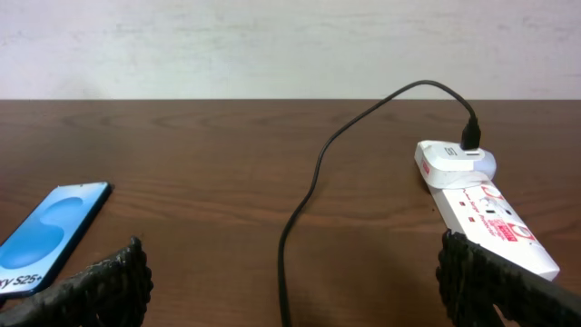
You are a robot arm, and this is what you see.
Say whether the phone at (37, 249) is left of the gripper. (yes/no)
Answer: yes
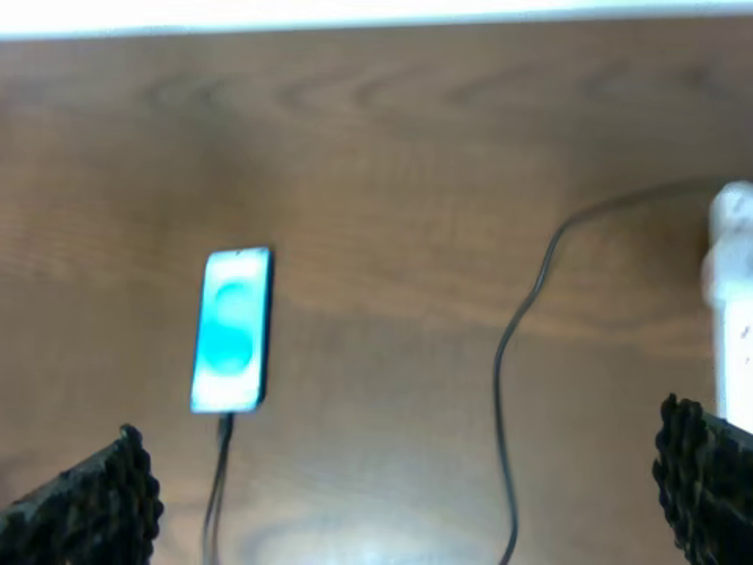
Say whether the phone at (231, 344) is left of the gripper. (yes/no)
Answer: yes
